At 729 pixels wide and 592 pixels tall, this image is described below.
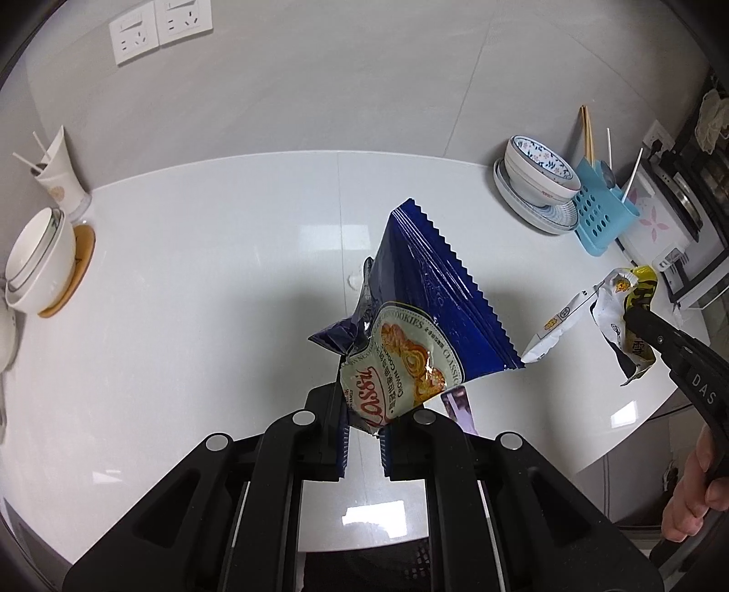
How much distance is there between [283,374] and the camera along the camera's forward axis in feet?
0.846

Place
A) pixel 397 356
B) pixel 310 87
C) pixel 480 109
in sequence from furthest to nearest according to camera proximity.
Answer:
1. pixel 480 109
2. pixel 310 87
3. pixel 397 356

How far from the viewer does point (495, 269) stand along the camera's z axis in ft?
1.148

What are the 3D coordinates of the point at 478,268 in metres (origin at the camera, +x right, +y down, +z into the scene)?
(0.154, -0.042, 0.347)

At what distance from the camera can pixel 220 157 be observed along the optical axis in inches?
15.69

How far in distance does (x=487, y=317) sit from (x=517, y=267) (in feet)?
1.131

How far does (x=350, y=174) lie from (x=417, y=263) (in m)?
0.371

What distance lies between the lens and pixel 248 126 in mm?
359

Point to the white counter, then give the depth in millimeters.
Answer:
(205, 273), 298 millimeters

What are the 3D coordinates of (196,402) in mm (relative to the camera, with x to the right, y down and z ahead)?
(-165, 103, 231)

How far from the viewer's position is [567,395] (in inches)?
10.84

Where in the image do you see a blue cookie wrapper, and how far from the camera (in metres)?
[428,313], 0.080 metres

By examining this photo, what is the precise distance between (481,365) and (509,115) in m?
0.499

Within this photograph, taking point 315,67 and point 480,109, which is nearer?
point 315,67

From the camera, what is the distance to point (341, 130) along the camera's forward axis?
0.393 metres

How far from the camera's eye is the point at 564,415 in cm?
26.2

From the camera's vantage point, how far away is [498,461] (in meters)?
0.058

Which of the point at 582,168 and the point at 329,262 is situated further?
the point at 582,168

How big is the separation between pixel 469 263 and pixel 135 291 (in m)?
0.442
